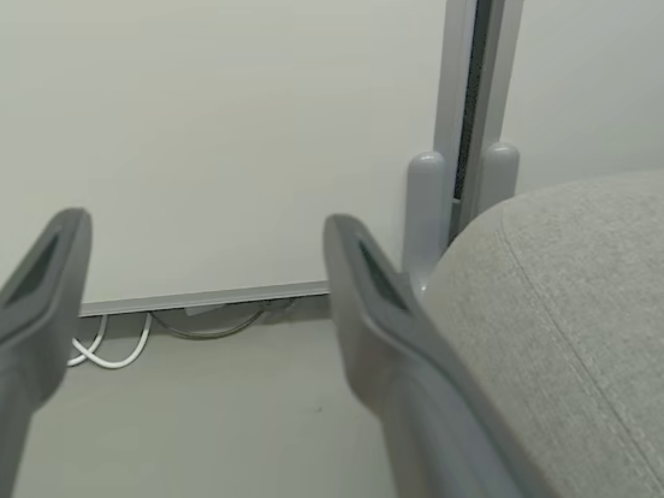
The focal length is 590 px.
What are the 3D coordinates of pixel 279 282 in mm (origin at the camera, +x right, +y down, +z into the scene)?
(-65, 40, 716)

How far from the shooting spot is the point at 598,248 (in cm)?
33.4

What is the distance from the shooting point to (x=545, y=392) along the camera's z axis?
29.0 centimetres

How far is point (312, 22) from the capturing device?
1.790 ft

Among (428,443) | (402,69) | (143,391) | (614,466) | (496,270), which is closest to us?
(428,443)

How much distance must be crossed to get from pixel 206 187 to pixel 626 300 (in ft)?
1.40

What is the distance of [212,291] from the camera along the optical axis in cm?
70.4

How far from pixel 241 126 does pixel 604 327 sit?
0.40m

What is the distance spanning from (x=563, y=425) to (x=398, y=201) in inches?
16.91

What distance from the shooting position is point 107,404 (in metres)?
0.66

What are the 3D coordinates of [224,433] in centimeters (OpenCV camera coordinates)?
(-11.8, 20.0, 64.3)

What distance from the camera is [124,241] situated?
63.9 cm

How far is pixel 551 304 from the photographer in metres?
0.32

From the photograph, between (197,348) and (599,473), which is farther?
(197,348)

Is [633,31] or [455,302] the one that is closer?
[455,302]

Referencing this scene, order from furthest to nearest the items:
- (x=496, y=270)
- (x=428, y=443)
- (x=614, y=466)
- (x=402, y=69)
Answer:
(x=402, y=69)
(x=496, y=270)
(x=614, y=466)
(x=428, y=443)

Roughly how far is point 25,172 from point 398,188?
40.5 centimetres

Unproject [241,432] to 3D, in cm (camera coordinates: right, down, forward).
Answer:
(-10.0, 19.8, 64.5)

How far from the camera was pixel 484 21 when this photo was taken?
0.59m

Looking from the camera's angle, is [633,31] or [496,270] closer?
[496,270]

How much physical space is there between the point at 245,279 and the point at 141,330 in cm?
17.3

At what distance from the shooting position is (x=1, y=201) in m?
0.58

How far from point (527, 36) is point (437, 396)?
1.978 feet
